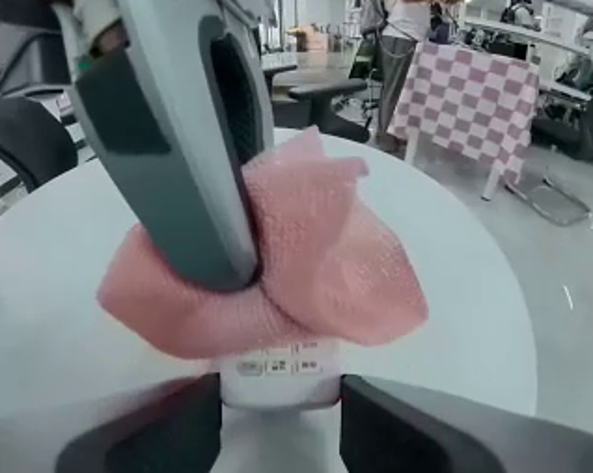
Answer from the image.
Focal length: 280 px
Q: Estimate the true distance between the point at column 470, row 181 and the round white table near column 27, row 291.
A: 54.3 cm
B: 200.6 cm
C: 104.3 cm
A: B
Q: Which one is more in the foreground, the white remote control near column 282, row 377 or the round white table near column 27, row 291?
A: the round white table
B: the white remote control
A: B
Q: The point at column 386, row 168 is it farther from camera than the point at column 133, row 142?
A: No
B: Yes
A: B
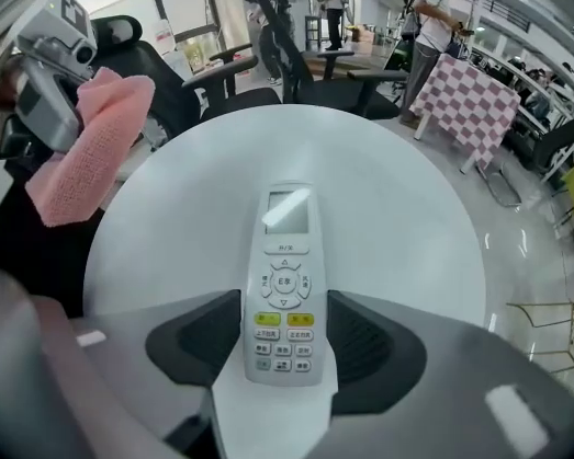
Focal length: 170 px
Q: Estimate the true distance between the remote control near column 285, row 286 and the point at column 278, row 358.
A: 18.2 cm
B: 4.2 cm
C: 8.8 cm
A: B
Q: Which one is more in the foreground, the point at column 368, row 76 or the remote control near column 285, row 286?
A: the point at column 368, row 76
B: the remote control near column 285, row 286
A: B
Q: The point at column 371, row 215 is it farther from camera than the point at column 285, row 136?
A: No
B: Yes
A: A
